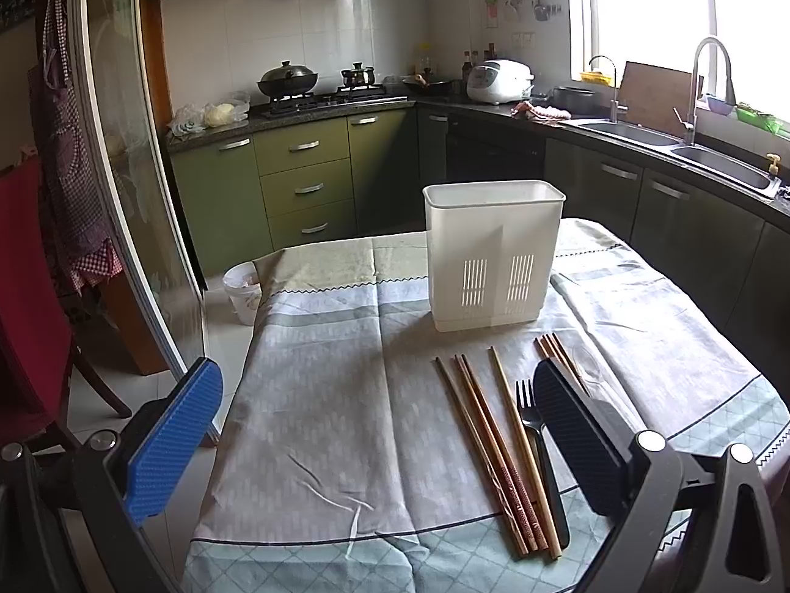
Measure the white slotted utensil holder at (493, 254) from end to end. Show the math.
Actual size ≈ 16.8 cm
Opposite edges: (493, 181), (500, 326)
Size in pixels = sqrt((500 - 493)^2 + (326 - 181)^2) = 145 px
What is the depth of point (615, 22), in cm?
126.0
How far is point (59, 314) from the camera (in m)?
0.841
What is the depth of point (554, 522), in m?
0.213
